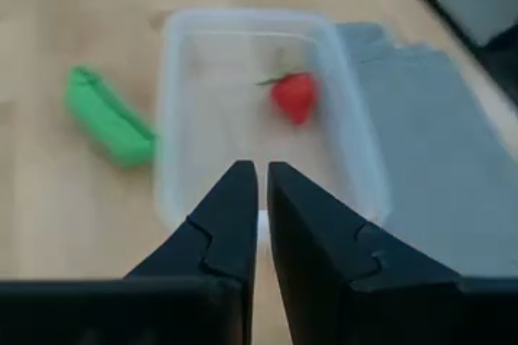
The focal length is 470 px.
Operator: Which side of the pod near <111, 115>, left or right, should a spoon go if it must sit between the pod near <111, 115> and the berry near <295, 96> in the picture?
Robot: right
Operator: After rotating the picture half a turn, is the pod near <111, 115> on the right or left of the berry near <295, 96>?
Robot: right
